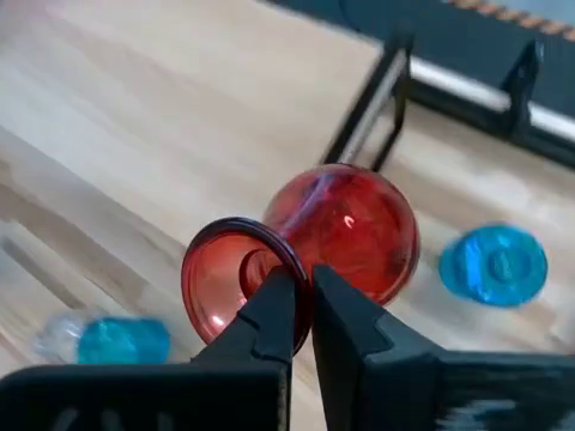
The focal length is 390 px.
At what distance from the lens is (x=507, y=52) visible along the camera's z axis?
396 mm

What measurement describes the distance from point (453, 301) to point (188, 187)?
267mm

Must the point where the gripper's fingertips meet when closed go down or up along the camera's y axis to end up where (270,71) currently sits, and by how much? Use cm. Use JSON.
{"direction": "up", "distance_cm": 12.9}

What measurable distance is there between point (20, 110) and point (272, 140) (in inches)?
9.92

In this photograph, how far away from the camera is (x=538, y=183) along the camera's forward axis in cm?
37.7

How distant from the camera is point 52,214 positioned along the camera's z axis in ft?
1.644

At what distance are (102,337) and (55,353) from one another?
0.318ft

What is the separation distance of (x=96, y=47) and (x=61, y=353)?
12.57 inches

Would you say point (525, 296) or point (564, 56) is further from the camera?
point (564, 56)

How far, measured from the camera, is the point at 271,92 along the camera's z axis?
0.292m

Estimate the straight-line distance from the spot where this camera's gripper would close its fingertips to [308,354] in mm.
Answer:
318

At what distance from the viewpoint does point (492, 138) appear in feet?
1.285

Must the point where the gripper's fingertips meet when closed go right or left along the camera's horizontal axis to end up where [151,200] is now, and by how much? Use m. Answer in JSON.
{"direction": "left", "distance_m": 0.112}

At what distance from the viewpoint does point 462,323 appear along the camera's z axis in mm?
373

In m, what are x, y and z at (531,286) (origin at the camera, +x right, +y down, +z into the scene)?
(0.171, 0.050, 0.282)

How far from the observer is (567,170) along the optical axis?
37.4 centimetres

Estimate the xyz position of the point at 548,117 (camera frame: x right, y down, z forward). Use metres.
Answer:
(0.243, -0.091, 0.375)

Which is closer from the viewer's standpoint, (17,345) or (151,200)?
(151,200)

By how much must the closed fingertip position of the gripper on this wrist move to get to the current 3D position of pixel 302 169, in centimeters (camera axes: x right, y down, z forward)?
(0.6, -5.1, 16.7)

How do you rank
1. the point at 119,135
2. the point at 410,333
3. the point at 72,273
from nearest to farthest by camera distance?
the point at 410,333 < the point at 119,135 < the point at 72,273

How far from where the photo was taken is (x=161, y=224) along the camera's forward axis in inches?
11.71

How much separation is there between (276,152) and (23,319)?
43.4cm

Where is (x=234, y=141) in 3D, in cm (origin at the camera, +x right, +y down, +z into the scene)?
(-4.1, -5.6, 29.3)

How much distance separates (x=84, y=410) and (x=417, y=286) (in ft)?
1.257

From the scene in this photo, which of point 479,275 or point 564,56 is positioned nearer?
point 479,275

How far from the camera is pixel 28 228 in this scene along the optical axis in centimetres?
50.7

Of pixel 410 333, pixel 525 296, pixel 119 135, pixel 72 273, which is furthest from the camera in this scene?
pixel 72 273
